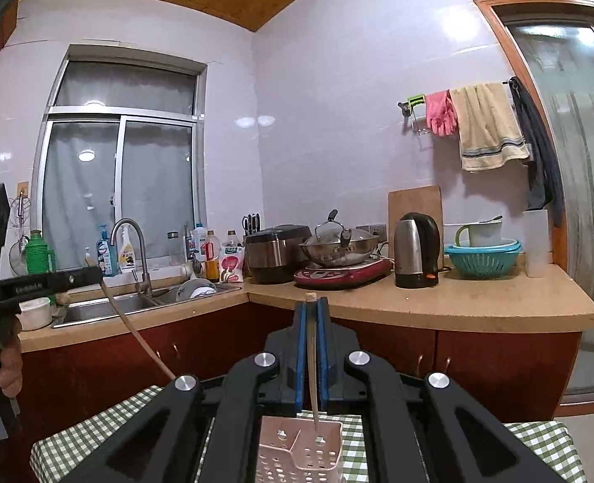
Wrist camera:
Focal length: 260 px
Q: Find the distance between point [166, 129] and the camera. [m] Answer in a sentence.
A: Point [166, 129] has a depth from the camera of 1.53m.
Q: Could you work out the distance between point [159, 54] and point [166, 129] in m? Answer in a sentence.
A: The Euclidean distance from point [159, 54] to point [166, 129] measures 0.58m.
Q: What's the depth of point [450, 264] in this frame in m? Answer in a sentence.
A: The estimated depth of point [450, 264] from the camera is 0.93m.
